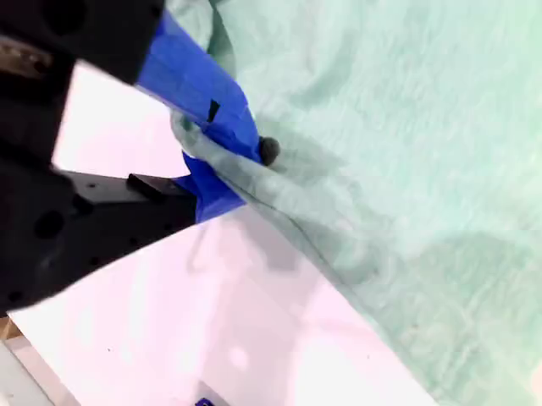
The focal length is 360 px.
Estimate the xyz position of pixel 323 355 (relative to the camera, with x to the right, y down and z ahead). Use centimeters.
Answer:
(1.3, 6.8, 14.3)

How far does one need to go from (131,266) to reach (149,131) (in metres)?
0.084

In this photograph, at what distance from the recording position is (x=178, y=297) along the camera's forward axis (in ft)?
0.610

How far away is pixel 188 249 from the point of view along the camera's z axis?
0.605 feet

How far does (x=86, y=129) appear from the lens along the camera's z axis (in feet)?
0.772

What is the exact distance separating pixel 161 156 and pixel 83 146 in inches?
2.91

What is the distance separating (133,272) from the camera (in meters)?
0.205

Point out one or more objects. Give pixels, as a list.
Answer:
- tshirt (398, 169)

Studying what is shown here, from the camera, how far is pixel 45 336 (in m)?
0.253

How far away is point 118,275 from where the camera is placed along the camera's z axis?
213 millimetres

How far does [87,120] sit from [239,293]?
16.2cm

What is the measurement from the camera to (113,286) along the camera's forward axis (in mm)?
215

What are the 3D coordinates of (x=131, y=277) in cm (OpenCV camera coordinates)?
(-8.8, 5.0, 20.6)

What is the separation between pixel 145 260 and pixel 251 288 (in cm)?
7.2

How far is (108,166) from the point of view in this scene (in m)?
0.220
